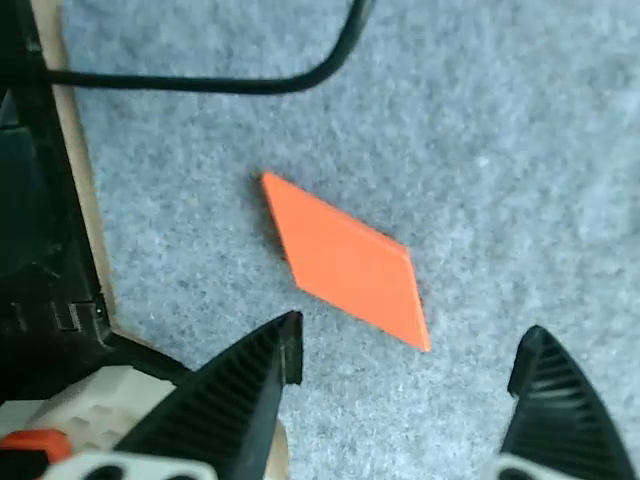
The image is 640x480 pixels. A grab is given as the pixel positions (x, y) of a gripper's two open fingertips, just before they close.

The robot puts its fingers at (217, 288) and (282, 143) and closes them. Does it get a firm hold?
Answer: No

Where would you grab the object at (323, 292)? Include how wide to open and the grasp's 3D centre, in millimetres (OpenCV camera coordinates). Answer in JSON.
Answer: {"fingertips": [[313, 324], [395, 193]], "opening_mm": 48, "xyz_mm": [6, 7, 133]}

